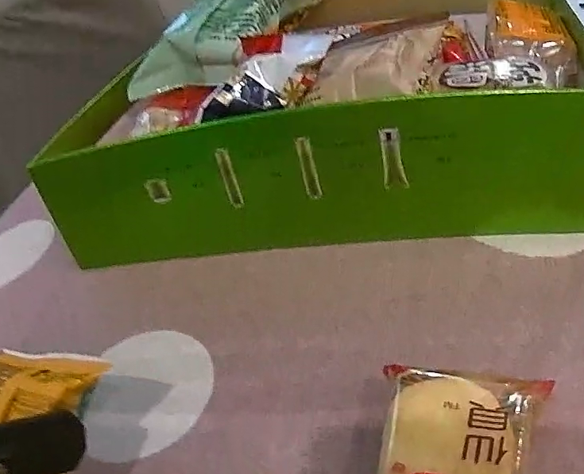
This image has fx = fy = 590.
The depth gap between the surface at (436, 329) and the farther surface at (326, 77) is 6.0 centimetres.
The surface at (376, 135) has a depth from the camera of 23.0 centimetres.
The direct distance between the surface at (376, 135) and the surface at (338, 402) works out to 10.4 centimetres.
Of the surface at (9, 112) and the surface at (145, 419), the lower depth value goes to the surface at (145, 419).
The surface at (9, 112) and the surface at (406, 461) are 71.1 centimetres apart.
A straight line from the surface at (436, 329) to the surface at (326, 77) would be 13.1 centimetres long.
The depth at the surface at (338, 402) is 19.6 centimetres.
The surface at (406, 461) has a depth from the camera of 14.5 centimetres.
